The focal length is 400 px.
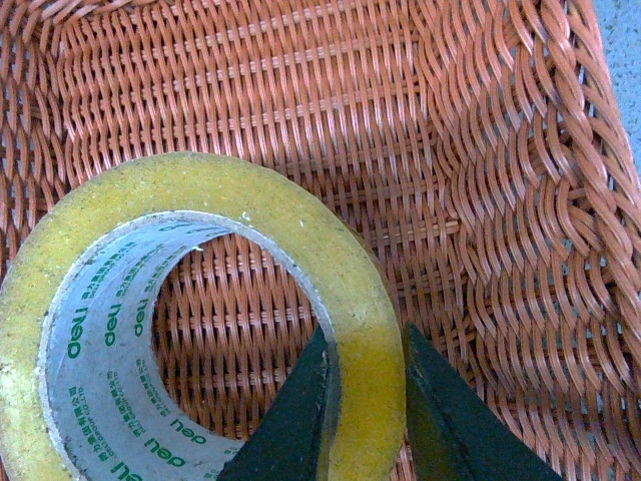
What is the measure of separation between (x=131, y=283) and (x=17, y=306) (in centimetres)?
3.7

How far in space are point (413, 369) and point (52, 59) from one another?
0.21 metres

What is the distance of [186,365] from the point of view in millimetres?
164

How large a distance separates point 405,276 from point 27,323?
12.3 centimetres

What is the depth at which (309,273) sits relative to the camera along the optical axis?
0.306 feet

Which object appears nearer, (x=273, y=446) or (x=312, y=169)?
(x=273, y=446)

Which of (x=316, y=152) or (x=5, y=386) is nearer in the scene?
(x=5, y=386)

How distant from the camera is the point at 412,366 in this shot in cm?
8.6

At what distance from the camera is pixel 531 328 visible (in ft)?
0.44

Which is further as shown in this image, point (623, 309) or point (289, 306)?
point (289, 306)

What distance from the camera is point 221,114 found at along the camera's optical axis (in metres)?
0.18

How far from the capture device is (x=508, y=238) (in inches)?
5.44

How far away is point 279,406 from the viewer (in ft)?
0.23

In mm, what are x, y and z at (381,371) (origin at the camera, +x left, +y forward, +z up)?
(-14, 90, -29)

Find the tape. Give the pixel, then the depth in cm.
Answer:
(211,261), 16.8 cm

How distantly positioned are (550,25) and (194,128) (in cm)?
13.9

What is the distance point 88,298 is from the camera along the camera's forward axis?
110mm

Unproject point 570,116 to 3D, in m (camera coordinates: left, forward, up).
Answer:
(-0.073, 0.116, 0.038)
